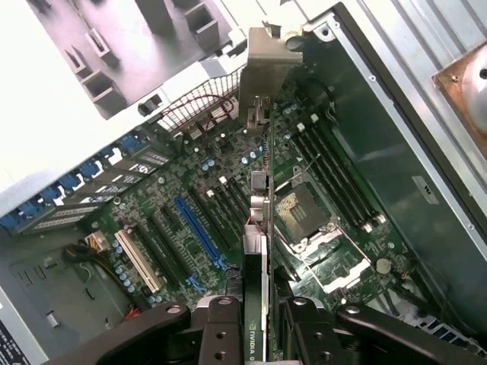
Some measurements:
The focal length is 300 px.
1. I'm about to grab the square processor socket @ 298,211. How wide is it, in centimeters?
4.7 cm.
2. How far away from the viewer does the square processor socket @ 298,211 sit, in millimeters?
376 mm.
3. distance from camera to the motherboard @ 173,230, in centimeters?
37.5 cm.
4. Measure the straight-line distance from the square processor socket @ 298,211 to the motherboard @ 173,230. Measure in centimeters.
15.9 cm.
